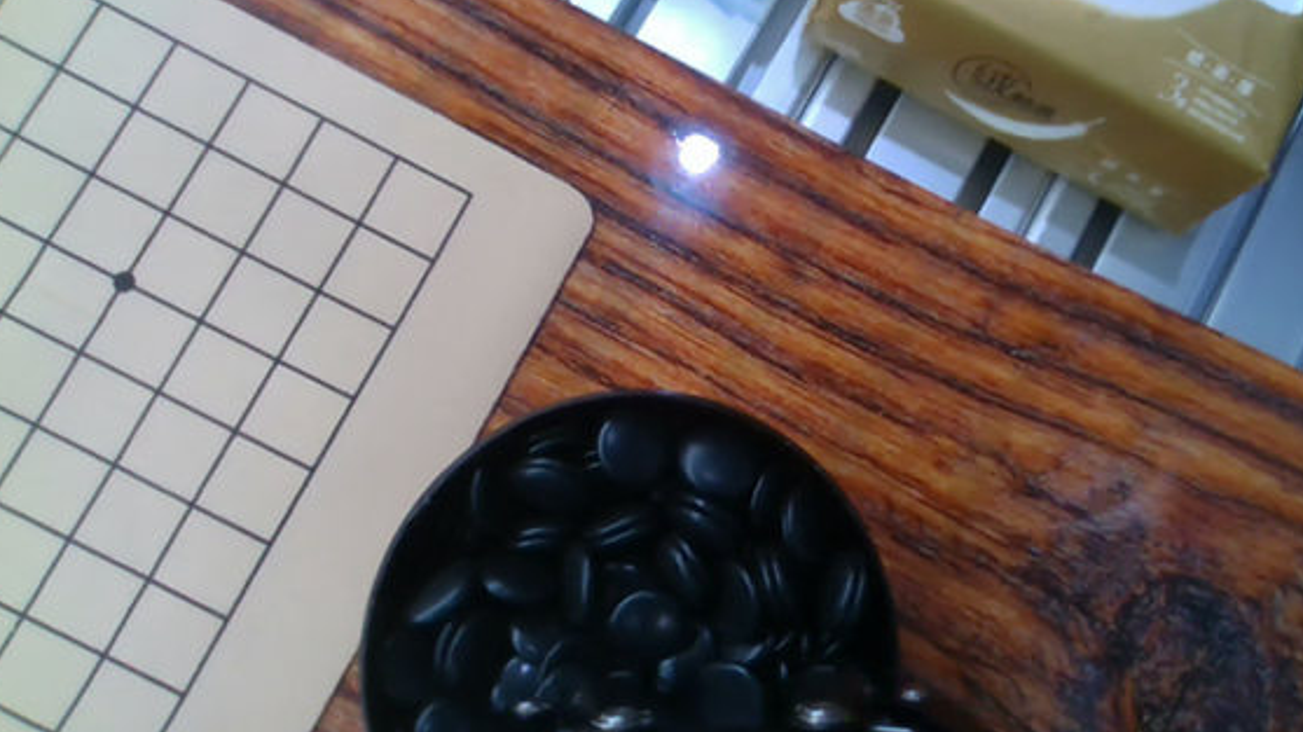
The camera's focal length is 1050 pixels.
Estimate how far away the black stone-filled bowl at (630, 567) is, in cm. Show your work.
True size ~ 12.1 cm
Opposite edges: (370, 605), (865, 534)
Size in the image = sqrt((865 - 370)**2 + (605 - 534)**2) = 500 px
Depth = focal length * true size / size in the image = 1050 * 12.1 / 500 = 25.4 cm
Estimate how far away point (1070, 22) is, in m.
0.280
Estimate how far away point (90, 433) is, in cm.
29.0
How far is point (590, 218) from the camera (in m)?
0.314
